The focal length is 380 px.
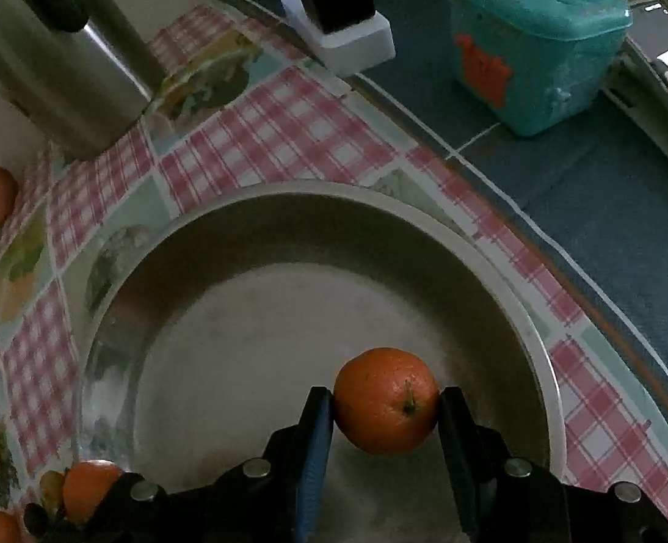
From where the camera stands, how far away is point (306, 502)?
73mm

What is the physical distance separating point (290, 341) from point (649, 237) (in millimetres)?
199

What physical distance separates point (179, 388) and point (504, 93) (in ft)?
0.775

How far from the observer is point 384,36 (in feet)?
0.713

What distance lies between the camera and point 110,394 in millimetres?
179

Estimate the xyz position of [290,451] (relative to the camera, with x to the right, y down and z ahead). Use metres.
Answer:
(-0.012, 0.044, 0.084)

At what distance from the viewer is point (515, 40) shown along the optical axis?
13.2 cm

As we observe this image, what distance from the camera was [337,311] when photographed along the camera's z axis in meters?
0.176

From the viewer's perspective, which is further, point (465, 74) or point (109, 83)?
point (109, 83)

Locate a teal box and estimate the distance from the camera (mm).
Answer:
(530, 41), 126 mm

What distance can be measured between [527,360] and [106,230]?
0.283 metres

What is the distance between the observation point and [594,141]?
0.175 metres

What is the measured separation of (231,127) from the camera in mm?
244

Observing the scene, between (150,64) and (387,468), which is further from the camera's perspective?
(150,64)

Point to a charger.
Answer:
[341,16]

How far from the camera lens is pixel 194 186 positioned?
0.233 meters

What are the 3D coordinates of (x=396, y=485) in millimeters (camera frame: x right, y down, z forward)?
(25, 93, 142)

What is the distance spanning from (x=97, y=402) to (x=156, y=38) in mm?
412

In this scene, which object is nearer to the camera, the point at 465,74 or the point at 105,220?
the point at 465,74
